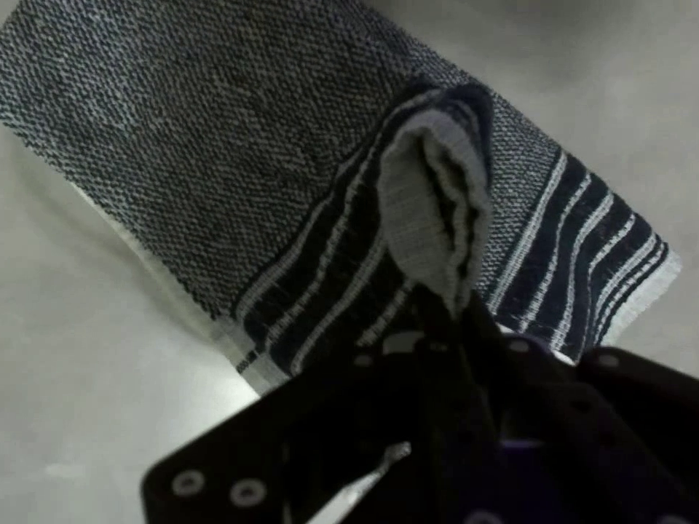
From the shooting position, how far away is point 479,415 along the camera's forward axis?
9.5 centimetres

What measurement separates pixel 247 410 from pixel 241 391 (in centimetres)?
22.7

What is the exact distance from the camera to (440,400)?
0.324 feet

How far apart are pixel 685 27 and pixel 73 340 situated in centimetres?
42.4

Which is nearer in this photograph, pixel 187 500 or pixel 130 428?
pixel 187 500

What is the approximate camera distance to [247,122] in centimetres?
20.5

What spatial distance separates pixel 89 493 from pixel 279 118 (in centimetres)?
25.0

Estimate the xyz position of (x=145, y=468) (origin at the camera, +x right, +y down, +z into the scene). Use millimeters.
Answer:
(-120, 122, 316)

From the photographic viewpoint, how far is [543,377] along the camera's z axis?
10.9 cm

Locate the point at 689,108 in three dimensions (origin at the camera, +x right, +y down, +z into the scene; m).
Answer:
(0.223, -0.101, 0.348)

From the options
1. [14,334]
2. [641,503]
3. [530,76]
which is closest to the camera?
[641,503]

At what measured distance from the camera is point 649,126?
345 millimetres

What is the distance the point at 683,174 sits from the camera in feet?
1.15

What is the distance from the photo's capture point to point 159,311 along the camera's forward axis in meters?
0.31

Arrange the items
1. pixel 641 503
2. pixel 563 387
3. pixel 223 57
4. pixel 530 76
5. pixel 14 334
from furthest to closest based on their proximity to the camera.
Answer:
pixel 530 76 > pixel 14 334 > pixel 223 57 > pixel 563 387 > pixel 641 503

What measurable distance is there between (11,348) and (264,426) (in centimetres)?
26.7

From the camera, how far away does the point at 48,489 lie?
309 millimetres

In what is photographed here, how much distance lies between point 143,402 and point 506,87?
288 millimetres

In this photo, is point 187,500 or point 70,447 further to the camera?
point 70,447

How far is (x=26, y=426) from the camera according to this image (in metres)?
0.30

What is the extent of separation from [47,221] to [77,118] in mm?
125

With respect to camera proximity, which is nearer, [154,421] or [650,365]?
[650,365]

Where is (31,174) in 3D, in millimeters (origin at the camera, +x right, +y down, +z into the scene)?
(-173, -48, 295)
